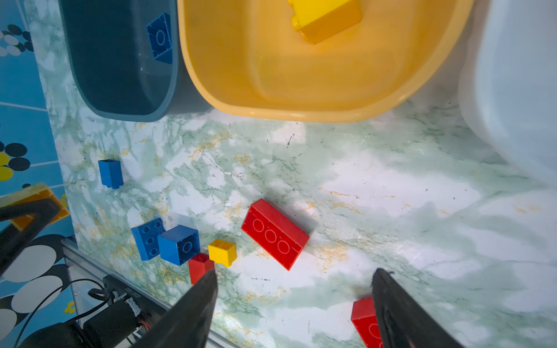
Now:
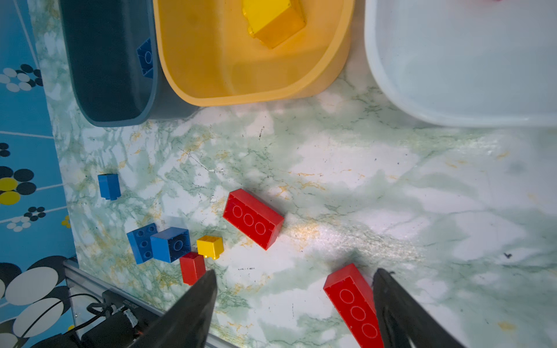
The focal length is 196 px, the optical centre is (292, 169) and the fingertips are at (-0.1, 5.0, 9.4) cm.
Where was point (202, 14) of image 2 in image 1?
out of view
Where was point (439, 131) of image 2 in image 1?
[512, 170]
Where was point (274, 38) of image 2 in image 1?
[321, 33]
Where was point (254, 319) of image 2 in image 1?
[265, 328]
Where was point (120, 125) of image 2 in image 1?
[129, 119]
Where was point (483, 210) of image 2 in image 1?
[549, 264]
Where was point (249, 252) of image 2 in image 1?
[265, 264]
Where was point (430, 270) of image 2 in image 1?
[471, 314]
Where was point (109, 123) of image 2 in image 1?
[116, 115]
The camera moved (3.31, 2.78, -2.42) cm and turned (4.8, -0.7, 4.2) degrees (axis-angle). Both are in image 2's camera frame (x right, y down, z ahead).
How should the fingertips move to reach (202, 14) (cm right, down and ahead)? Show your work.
Match in image 1: out of view, so can't triangulate
Estimated depth ≈ 19.4 cm
Right of the camera ≈ -9.1 cm
Down from the camera ≈ -14.6 cm
From the fingertips = (right, down, depth) − fingertips = (-9.1, -14.6, 19.4) − (-0.1, 5.0, 9.4) = (-9.0, -19.6, 10.0) cm
Between the fingers? no
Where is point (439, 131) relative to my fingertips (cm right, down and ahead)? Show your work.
Match in image 1: (512, 170)
Lens distortion: small
Corrected for the turn = (512, 170) rotated by (-4.8, 0.7, -4.2) degrees = (518, 170)
Parallax in x = 518 − 439 = 79 px
Pixels from centre = 518 − 292 = 226 px
Depth = (focal length × move right − pixels from centre × move ahead) ÷ parallax = (196 × 3.31 − 226 × (-2.42)) ÷ 79 = (648.76 − (-546.92)) ÷ 79 = 1195.68 ÷ 79 = 15.1 cm
Right of the camera = (x − centre x) × depth ÷ focal length = (439 − 292) × 15.1 ÷ 196 = 11.3 cm
Down from the camera = (y − centre y) × depth ÷ focal length = (131 − 169) × 15.1 ÷ 196 = -2.9 cm
From the fingertips = (right, down, depth) − fingertips = (11.3, -2.9, 15.1) − (-0.1, 5.0, 9.4) = (11.4, -7.9, 5.7) cm
Between the fingers? no
